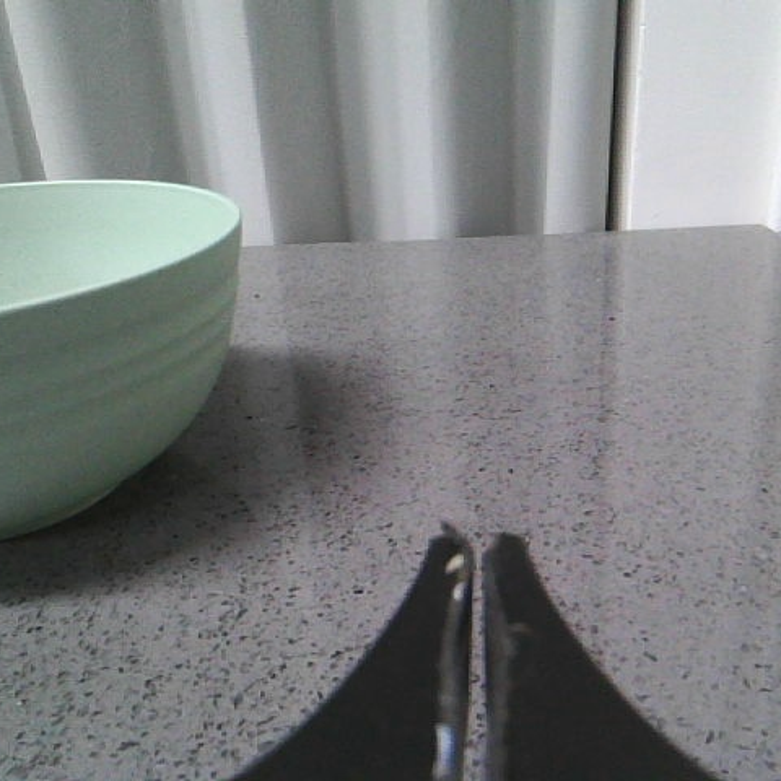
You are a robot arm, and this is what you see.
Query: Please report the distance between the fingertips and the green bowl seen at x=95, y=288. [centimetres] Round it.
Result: approx. 16 cm
